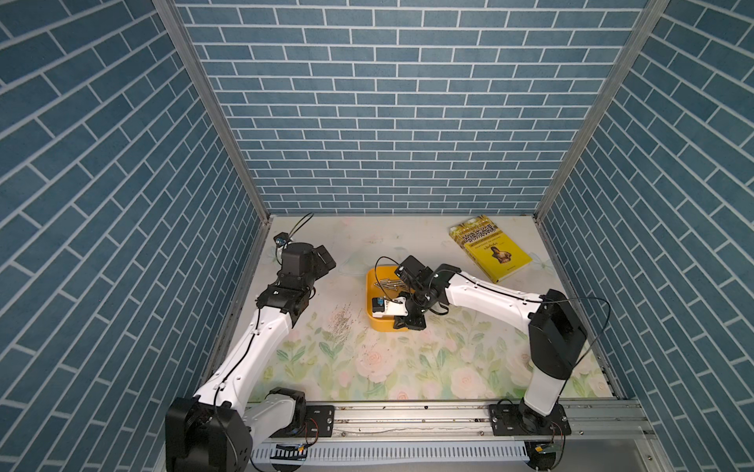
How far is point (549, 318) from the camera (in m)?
0.538
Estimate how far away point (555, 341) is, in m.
0.465
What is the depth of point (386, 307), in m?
0.726
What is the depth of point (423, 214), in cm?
125.5
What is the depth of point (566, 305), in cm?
49.6
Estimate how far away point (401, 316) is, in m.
0.740
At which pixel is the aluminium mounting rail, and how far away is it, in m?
(416, 420), 0.766 m
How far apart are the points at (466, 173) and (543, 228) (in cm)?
45.0
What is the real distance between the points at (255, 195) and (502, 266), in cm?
98.9
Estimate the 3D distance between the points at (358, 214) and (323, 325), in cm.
52.1
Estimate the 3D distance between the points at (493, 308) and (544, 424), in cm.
34.0
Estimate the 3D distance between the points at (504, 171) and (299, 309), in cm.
90.8
